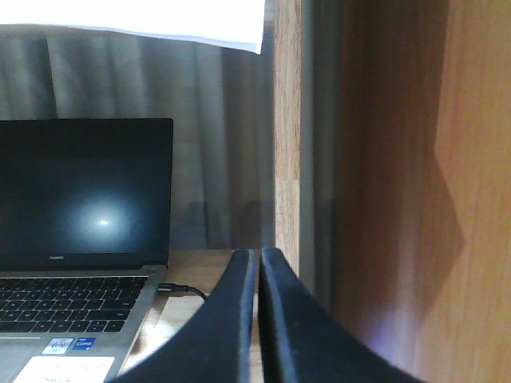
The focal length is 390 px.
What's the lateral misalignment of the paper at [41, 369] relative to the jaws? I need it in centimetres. 19.0 cm to the left
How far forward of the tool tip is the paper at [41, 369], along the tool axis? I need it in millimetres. 173 mm
